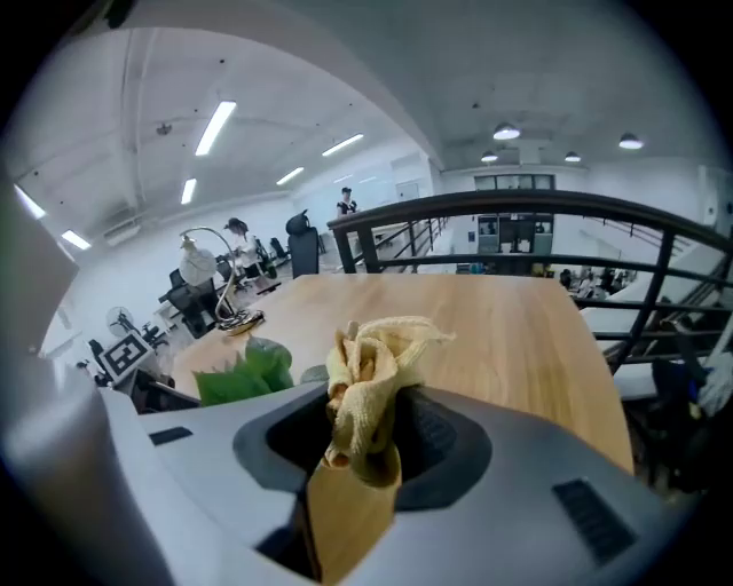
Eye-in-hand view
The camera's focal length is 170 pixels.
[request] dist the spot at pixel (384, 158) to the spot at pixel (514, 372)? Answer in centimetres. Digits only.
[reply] 540.8
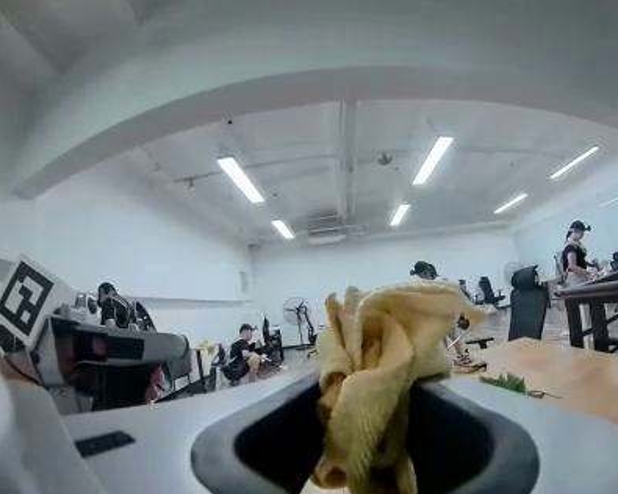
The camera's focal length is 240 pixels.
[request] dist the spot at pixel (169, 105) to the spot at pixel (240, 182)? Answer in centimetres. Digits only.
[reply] 204.8
